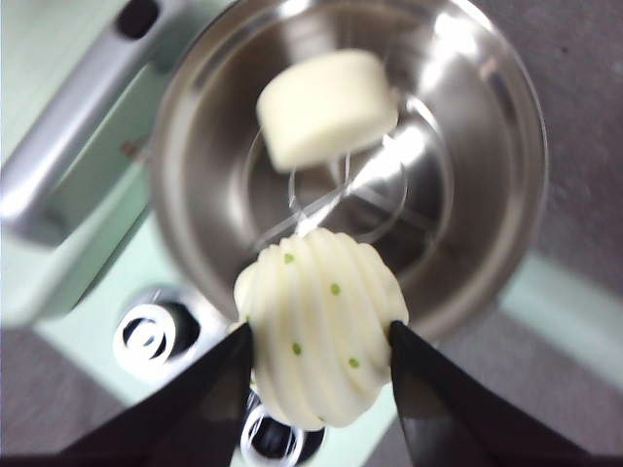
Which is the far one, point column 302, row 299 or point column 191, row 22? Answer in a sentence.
Point column 191, row 22 is the farther one.
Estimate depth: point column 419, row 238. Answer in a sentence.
The depth is 215 mm.
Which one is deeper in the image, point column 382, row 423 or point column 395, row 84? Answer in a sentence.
The farther one is point column 382, row 423.
